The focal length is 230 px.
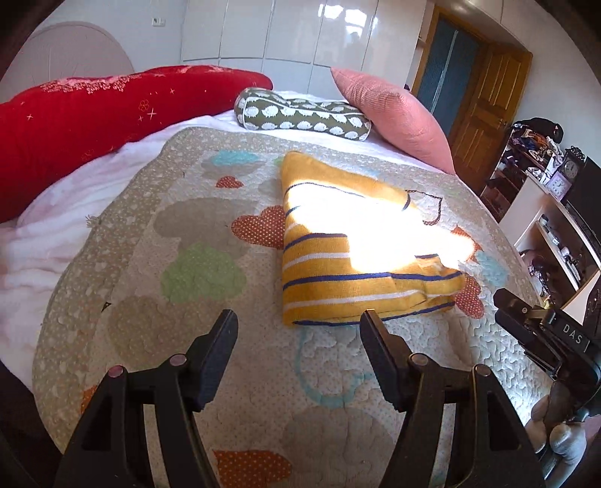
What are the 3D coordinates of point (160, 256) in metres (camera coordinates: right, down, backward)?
(-0.164, 0.004, -0.240)

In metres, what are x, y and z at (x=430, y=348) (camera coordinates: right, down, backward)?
(0.146, 0.106, -0.211)

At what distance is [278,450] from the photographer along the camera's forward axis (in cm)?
12.9

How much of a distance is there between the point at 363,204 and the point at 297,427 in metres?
0.242

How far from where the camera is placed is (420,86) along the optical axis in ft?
6.431

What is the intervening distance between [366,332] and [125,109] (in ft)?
2.104

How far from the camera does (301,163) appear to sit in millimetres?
314

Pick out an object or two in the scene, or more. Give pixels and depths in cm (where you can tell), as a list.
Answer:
- quilt (142, 233): 25.9 cm
- white sheet (56, 225)

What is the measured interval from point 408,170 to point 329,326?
20.46 inches

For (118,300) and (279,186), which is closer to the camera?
(118,300)

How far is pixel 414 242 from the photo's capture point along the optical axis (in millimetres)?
242

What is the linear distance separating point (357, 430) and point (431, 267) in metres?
0.169

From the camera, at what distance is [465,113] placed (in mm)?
1993

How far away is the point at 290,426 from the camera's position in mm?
142

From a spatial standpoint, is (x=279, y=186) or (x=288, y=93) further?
(x=288, y=93)

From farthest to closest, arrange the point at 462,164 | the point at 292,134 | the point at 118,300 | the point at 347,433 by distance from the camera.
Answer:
1. the point at 462,164
2. the point at 292,134
3. the point at 118,300
4. the point at 347,433

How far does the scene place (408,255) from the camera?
216 mm

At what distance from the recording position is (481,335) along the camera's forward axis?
0.747 feet
